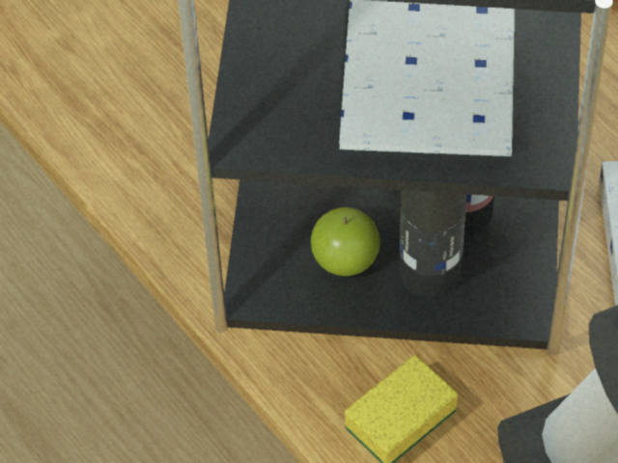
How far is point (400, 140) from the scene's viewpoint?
71.97 inches

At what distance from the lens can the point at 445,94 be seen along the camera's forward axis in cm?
185.5

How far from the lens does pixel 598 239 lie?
209.7 centimetres

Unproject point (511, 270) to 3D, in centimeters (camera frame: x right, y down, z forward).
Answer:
(19.7, 3.8, 206.1)

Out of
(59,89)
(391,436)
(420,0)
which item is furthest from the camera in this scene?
(59,89)

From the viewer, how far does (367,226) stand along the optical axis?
202.7cm

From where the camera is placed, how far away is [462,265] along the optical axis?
2.066 metres

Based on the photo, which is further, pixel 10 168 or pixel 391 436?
pixel 10 168

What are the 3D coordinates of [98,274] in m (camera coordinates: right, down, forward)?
(-0.284, 0.058, 2.852)

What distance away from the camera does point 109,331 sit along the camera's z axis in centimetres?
280.2

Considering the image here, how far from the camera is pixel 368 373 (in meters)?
2.018

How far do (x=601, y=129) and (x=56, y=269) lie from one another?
950 millimetres

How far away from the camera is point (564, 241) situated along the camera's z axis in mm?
1864

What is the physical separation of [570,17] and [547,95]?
0.092 meters

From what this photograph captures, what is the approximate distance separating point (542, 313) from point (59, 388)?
3.001ft

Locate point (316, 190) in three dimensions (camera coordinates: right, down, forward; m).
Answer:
(0.007, -0.041, 2.119)

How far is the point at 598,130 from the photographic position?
2.171 m

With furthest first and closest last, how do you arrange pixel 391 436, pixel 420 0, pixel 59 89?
1. pixel 59 89
2. pixel 391 436
3. pixel 420 0

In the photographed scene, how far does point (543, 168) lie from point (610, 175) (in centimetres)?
29.2

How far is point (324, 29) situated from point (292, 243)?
262 mm

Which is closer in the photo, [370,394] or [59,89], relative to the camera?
[370,394]

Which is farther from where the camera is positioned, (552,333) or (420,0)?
(552,333)

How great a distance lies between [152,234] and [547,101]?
1.504 ft
